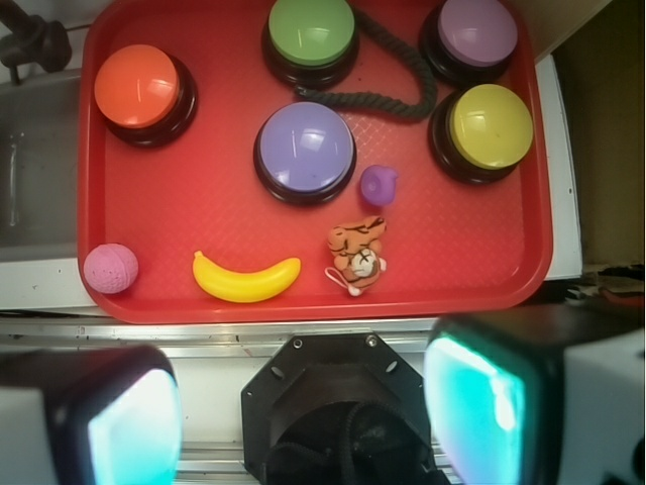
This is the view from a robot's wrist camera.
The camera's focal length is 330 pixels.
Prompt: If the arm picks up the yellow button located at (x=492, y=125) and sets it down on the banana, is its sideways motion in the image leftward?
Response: yes

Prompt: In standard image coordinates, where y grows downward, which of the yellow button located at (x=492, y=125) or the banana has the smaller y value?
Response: the yellow button

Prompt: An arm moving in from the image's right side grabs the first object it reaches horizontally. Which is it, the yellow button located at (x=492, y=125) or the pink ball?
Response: the yellow button

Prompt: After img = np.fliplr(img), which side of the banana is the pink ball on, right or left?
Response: right

